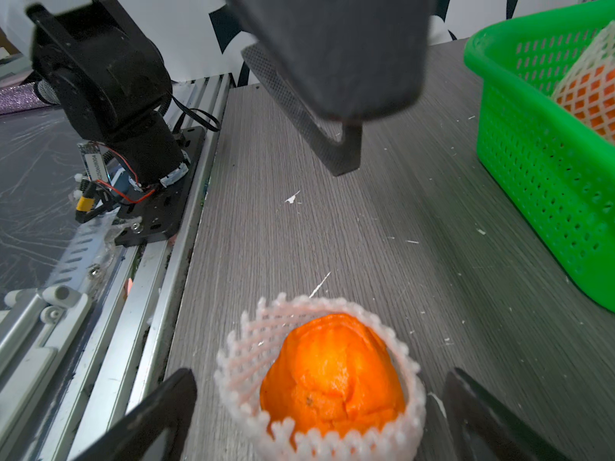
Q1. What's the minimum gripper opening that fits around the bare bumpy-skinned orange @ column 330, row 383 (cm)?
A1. 5.9cm

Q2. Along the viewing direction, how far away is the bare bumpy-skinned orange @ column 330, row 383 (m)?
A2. 0.107m

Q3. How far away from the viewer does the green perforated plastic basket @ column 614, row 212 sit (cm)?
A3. 13.1cm

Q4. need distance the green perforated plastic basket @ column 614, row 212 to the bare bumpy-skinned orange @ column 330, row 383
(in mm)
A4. 162mm

